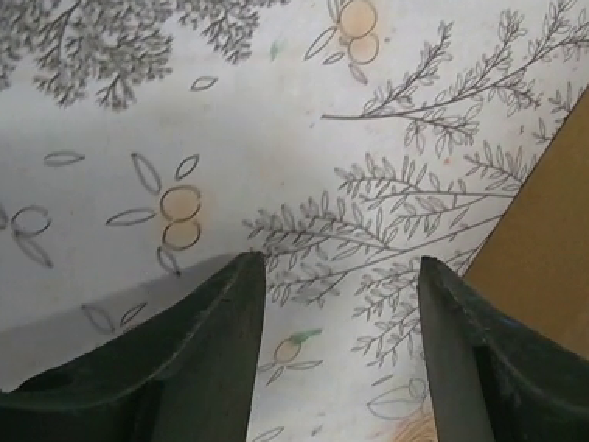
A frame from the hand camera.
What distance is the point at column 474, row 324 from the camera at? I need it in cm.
9.6
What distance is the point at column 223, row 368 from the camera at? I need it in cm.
10.0
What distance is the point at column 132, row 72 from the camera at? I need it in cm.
12.8
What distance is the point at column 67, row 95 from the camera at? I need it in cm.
12.4
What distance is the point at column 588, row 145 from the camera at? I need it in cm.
18.3
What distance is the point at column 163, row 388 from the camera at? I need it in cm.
7.3
